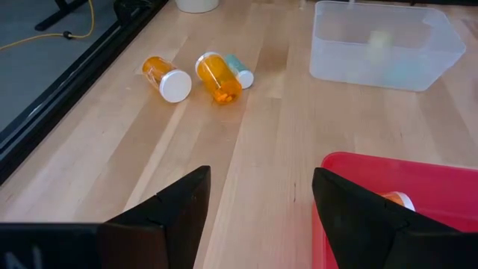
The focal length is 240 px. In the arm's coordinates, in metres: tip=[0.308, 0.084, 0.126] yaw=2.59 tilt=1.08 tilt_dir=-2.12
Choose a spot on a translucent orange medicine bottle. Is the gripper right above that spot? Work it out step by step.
Translucent orange medicine bottle: pixel (216, 75)
Where the gripper would land: (255, 263)
Offset right in the image ≈ -0.045 m
Offset up in the image ≈ 0.224 m
Image right, in the arm's axes = (cos(yaw), sin(yaw)) = (cos(2.59), sin(2.59)) = (-0.852, 0.524)
Image up, in the arm's axes = (-sin(yaw), cos(yaw)) = (-0.524, -0.852)
Move = offset right × image right + offset up × image up = -0.045 × (-0.852, 0.524) + 0.224 × (-0.524, -0.852) = (-0.079, -0.214) m
Goal = tip + move = (0.308, 0.084) + (-0.079, -0.214) = (0.229, -0.130) m
Length of the move = √((-0.079)² + (-0.214)²) = 0.228 m
Lined up (within 0.02 m)? 0.228 ≥ 0.02, so no
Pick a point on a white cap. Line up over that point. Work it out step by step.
White cap: pixel (175, 85)
Where the gripper would land: (255, 263)
Offset right in the image ≈ -0.101 m
Offset up in the image ≈ 0.210 m
Image right, in the arm's axes = (cos(yaw), sin(yaw)) = (cos(2.59), sin(2.59)) = (-0.852, 0.524)
Image up, in the arm's axes = (-sin(yaw), cos(yaw)) = (-0.524, -0.852)
Move = offset right × image right + offset up × image up = -0.101 × (-0.852, 0.524) + 0.210 × (-0.524, -0.852) = (-0.024, -0.232) m
Goal = tip + move = (0.308, 0.084) + (-0.024, -0.232) = (0.284, -0.148) m
Length of the move = √((-0.024)² + (-0.232)²) = 0.233 m
Already lined up (within 0.02 m)? 0.233 ≥ 0.02, so no
